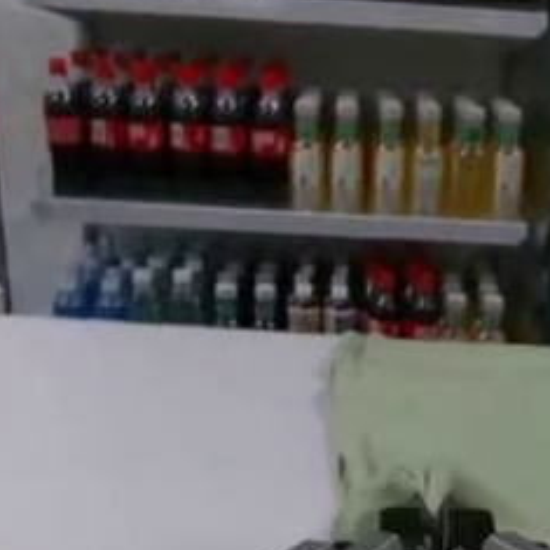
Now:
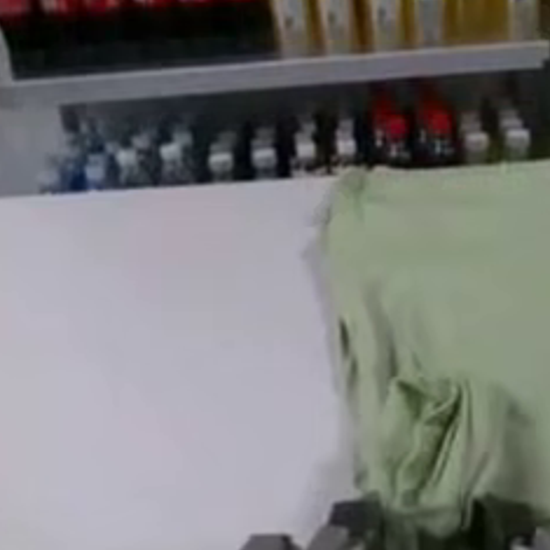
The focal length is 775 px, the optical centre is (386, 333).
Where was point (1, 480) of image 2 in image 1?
[89, 541]
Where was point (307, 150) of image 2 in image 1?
[304, 290]
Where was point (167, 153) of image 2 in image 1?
[178, 276]
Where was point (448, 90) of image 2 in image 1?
[436, 251]
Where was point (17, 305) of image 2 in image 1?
[89, 411]
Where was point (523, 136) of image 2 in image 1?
[497, 301]
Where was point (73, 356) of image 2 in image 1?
[135, 457]
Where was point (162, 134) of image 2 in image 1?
[176, 259]
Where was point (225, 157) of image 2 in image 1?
[230, 287]
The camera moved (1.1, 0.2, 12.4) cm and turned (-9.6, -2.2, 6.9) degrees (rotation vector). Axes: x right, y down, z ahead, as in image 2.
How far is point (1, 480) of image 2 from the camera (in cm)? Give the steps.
In image 1: (89, 541)
Lens distortion: small
With the camera's turn undone = (89, 541) rotated by (9.6, 2.2, -6.9) degrees = (150, 436)
Parallax in x = 150 - 1 = 149 px
Pixels from centre = 150 - 386 = -236 px
Depth = (focal length · move right - pixels from centre · move ahead) / parallax = (775 · 1.1 - (-236) · 12.4) / 149 = (852.5 - (-2926.4)) / 149 = 3778.9 / 149 = 25.4 cm
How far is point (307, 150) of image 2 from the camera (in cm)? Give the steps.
In image 1: (304, 290)
Lens distortion: small
With the camera's turn undone = (304, 290) rotated by (9.6, 2.2, -6.9) degrees = (320, 167)
Parallax in y = 167 - 150 = 17 px
Pixels from centre = 167 - 333 = -166 px
Depth = (focal length · move down - pixels from centre · move ahead) / parallax = (775 · 0.2 - (-166) · 12.4) / 17 = (155 - (-2058.4)) / 17 = 2213.4 / 17 = 130.2 cm
